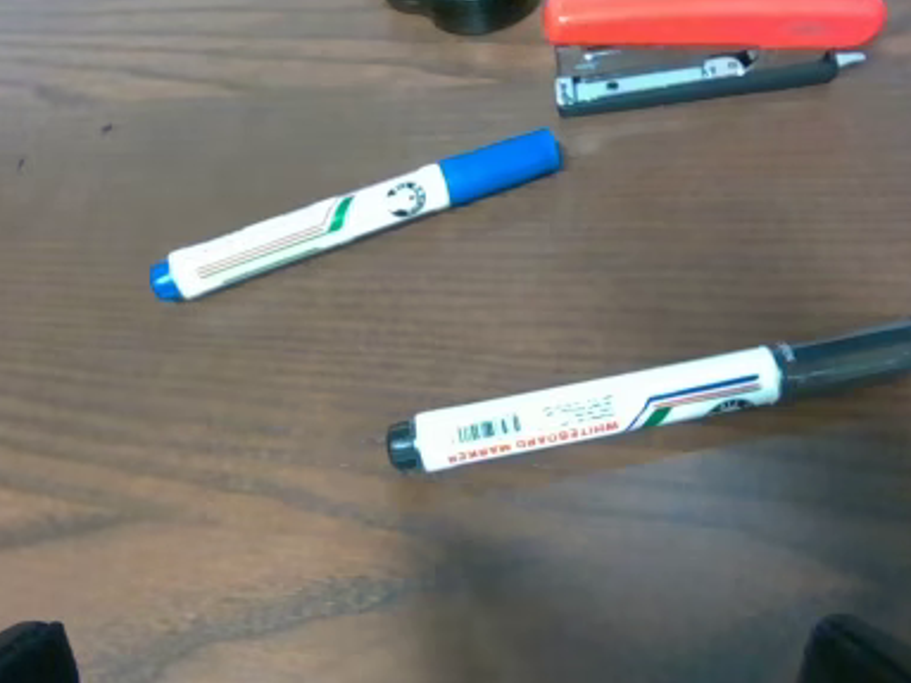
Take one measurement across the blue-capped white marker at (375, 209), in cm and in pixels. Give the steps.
Actual size: about 13.8 cm
Opposite edges: (152, 285), (557, 148)
Size in the image = sqrt((557 - 152)^2 + (285 - 148)^2) = 428 px
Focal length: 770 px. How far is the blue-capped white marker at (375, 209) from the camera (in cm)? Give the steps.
Depth = focal length * actual size / size in the image = 770 * 13.8 / 428 = 24.8 cm
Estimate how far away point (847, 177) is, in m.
0.236
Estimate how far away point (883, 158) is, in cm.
23.8
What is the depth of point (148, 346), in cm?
25.3
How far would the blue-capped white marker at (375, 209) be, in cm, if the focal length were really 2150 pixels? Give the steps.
Depth = focal length * actual size / size in the image = 2150 * 13.8 / 428 = 69.3 cm
